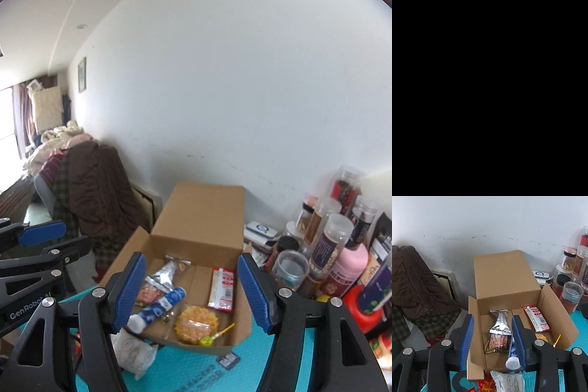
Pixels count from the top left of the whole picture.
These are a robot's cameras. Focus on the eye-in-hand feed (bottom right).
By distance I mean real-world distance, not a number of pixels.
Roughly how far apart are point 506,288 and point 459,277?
53.8cm

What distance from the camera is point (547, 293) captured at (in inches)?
15.80

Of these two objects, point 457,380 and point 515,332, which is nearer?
point 515,332

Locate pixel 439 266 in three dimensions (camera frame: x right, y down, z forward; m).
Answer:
(-0.382, -0.201, 0.924)

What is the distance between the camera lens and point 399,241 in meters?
0.97

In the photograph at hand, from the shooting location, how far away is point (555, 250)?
505 millimetres

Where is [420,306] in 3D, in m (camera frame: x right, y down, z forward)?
(-0.427, 0.081, 0.718)

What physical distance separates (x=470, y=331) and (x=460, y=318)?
2.520 feet

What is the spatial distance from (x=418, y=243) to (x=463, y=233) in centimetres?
48.1

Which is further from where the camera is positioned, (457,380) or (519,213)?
(519,213)

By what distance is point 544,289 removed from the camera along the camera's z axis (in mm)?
426

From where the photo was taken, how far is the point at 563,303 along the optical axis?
421 millimetres

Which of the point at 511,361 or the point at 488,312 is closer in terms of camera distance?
the point at 511,361

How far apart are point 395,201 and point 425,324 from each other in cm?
102.0

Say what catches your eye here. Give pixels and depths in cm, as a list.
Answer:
- open cardboard box [556,310]: 35.4 cm
- brown coat [407,276]: 63.8 cm
- blue-white tube [513,355]: 26.2 cm
- silver packet [500,325]: 38.5 cm
- white packet [509,384]: 24.4 cm
- red-white packet [536,319]: 42.8 cm

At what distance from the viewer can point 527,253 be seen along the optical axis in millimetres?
577

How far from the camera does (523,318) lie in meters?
0.46

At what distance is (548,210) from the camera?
402mm
